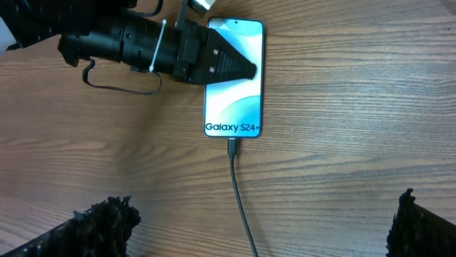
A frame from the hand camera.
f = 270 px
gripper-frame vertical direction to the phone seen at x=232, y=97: Down.
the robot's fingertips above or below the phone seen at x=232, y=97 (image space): Below.
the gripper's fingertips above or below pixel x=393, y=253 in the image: Above.
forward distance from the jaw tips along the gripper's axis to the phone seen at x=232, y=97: 0.27 m.
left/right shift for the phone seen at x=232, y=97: Left 0.04 m.
